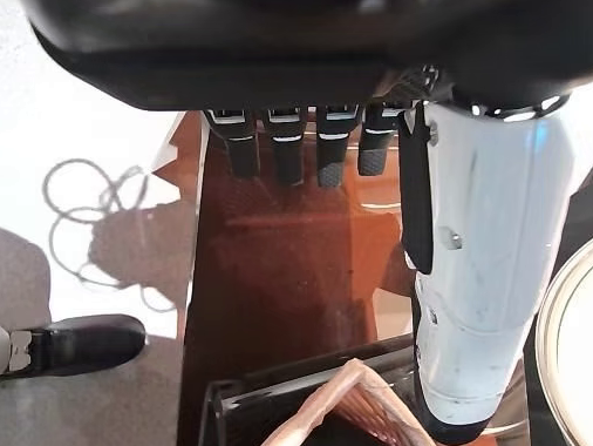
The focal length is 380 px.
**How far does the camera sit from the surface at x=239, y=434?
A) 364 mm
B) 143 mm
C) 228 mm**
C

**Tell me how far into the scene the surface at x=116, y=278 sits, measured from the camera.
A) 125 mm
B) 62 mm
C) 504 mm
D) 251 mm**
C

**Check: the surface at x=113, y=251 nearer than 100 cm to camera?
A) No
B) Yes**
B

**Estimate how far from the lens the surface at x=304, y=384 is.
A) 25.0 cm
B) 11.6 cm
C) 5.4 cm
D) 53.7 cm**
A

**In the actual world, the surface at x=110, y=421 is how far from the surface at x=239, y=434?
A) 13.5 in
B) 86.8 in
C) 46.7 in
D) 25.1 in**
A

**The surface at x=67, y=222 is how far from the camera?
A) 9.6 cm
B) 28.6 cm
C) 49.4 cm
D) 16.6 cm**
C

